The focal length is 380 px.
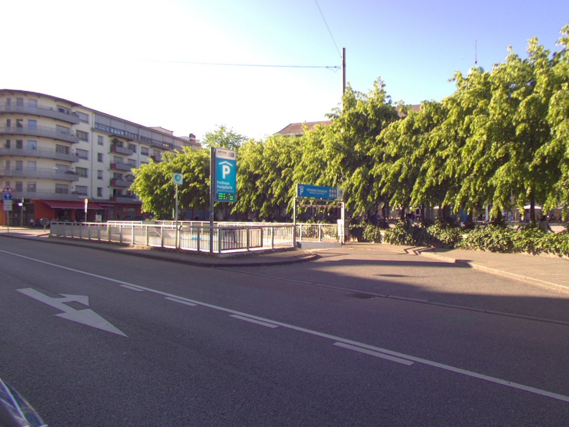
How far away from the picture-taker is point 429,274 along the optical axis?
1015 centimetres

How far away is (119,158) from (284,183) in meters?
51.6

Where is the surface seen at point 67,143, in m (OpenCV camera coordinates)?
(-31.81, -10.09, 57.13)

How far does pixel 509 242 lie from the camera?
44.0 ft

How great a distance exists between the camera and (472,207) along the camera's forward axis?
1454 cm

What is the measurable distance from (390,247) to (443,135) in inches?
216

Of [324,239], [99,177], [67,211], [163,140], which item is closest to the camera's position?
[324,239]

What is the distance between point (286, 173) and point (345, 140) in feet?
21.9

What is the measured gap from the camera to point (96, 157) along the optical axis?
63.5 metres

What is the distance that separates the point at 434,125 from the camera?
53.0 ft

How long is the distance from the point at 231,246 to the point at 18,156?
2044 inches

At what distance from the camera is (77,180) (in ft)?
192

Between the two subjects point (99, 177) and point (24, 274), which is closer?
point (24, 274)

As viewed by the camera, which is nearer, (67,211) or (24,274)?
(24,274)

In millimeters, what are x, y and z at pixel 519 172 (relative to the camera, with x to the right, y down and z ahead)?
(7848, -1331, 12031)

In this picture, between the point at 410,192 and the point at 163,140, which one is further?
the point at 163,140

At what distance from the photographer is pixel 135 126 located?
70904 millimetres

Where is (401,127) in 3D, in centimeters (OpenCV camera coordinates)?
(539, -381, 1679)

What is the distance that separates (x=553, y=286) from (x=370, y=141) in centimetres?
1218

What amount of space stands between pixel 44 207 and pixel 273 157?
1696 inches

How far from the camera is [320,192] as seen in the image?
1780 centimetres

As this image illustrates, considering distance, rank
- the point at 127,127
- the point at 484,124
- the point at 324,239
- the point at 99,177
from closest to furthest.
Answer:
the point at 484,124 < the point at 324,239 < the point at 99,177 < the point at 127,127

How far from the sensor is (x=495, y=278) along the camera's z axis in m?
9.07
